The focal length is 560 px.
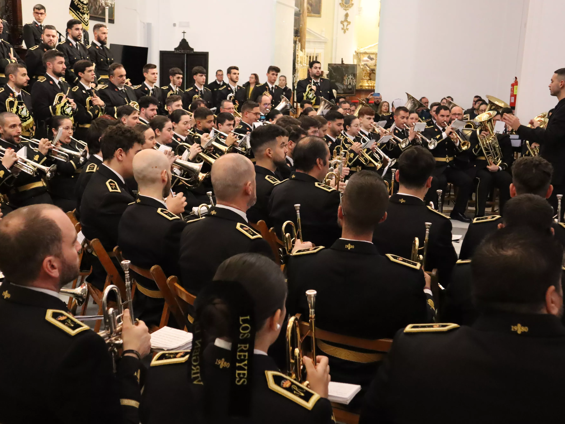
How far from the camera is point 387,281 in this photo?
244 cm

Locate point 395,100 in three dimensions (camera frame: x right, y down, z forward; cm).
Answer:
(280, -275, 1398)

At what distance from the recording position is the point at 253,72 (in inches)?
644

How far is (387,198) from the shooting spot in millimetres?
2781

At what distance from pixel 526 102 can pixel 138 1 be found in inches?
457

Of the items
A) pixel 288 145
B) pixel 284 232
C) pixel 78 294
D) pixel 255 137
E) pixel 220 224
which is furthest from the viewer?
pixel 288 145

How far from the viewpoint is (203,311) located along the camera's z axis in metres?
1.47

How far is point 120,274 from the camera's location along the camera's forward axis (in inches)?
148

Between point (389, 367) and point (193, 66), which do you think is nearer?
point (389, 367)

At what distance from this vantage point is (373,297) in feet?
7.99

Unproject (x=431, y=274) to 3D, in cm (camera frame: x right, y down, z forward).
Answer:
(88, 37, 337)

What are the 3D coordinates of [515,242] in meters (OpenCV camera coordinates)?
(0.66, 0.09, 1.61)

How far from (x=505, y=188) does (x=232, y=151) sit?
428 cm

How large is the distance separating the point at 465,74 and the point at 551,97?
6.48 m

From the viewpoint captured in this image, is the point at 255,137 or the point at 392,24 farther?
the point at 392,24

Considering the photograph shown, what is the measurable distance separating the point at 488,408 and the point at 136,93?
9.95m

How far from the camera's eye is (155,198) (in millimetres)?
3626

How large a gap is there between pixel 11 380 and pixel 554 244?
5.60ft

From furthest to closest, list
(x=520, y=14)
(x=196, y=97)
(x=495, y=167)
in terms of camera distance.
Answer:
(x=520, y=14) > (x=196, y=97) > (x=495, y=167)

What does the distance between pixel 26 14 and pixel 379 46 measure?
8.67 metres

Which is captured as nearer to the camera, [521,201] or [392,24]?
[521,201]

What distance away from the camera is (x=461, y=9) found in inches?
563

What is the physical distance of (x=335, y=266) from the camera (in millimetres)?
2502
